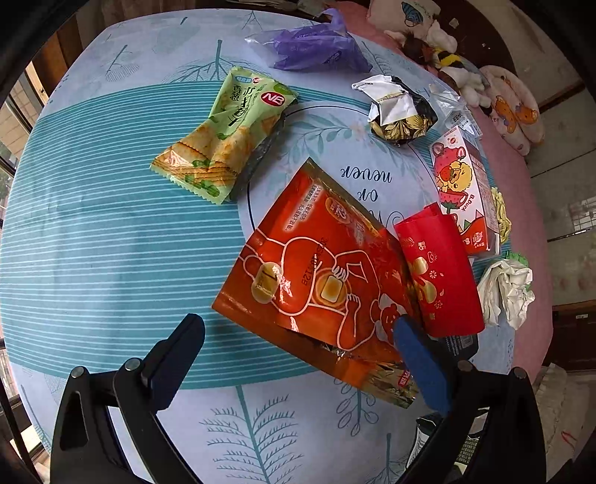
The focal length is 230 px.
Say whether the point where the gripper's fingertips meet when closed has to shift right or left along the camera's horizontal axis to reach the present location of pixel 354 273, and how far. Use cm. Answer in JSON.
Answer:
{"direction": "right", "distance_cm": 3.5}

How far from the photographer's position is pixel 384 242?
0.548 feet

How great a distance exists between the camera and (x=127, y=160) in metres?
0.126

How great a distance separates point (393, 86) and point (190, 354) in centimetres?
26.0

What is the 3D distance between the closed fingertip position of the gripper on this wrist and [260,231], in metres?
0.051

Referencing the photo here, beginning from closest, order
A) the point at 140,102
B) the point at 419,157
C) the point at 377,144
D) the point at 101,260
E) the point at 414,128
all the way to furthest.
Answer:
the point at 101,260 < the point at 140,102 < the point at 414,128 < the point at 377,144 < the point at 419,157

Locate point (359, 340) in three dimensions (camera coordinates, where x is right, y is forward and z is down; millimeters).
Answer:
(37, 125, 53)

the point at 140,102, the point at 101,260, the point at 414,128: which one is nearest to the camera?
the point at 101,260

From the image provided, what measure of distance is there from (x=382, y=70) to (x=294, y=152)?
0.797ft

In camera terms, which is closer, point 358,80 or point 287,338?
point 287,338

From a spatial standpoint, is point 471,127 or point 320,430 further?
point 471,127

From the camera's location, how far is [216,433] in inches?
4.59

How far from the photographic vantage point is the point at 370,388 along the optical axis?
5.40 inches

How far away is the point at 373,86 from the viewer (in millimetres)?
165

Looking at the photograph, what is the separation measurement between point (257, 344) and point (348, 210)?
0.111 meters

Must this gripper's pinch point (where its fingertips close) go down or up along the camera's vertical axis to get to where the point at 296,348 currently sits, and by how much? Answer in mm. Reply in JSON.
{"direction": "down", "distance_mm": 20}

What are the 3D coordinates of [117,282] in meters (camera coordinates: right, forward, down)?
(-0.117, 0.115, 0.020)

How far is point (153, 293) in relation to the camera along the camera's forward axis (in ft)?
0.401

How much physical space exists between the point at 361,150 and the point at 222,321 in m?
0.183

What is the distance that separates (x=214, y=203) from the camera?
0.134m

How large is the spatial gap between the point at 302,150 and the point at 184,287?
0.134m

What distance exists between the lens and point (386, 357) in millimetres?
133

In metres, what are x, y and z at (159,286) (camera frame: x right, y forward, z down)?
(-0.087, 0.124, 0.022)

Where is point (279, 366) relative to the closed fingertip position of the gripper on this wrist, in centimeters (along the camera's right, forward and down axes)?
(-1.2, 0.9, 4.3)

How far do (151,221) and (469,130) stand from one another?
16.21 inches

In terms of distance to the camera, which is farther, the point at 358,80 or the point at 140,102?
the point at 358,80

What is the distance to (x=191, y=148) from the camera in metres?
0.127
